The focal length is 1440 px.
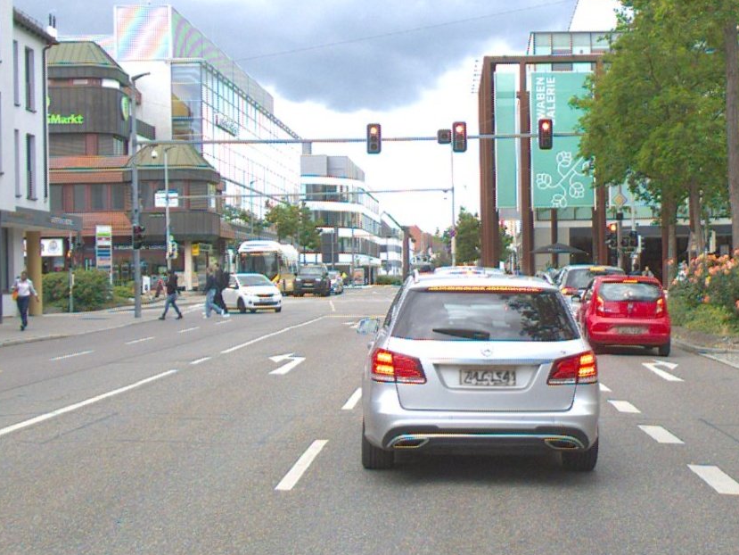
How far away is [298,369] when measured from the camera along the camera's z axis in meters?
22.3

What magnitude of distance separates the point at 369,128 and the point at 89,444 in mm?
39552

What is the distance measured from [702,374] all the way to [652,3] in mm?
13337

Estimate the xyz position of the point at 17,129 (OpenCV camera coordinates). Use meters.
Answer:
(-12.96, -5.19, 54.55)

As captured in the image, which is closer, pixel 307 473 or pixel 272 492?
pixel 272 492

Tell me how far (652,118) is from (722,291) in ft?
46.6

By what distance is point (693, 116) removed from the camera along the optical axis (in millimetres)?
41238

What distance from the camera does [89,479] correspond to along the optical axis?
10595mm

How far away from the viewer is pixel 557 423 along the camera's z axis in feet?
33.0

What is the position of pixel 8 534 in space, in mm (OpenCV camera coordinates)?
(-2049, 1390, 8413)

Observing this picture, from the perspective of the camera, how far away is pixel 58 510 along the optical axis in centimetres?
914

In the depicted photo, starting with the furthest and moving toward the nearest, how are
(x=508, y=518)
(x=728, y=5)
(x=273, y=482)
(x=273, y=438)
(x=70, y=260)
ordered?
(x=70, y=260) → (x=728, y=5) → (x=273, y=438) → (x=273, y=482) → (x=508, y=518)

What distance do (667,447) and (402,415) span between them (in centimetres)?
326

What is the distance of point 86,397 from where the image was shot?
17599 millimetres

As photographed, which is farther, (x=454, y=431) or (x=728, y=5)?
(x=728, y=5)

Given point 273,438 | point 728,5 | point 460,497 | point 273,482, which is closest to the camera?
point 460,497

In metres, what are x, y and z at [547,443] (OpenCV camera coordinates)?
(1.25, 1.11, 10.03)

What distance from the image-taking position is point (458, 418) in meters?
10.1

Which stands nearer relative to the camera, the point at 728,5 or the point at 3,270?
the point at 728,5

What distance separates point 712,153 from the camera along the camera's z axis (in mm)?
36931

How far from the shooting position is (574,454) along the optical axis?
1069 centimetres

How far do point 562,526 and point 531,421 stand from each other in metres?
1.51

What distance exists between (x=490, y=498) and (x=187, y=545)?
234 cm
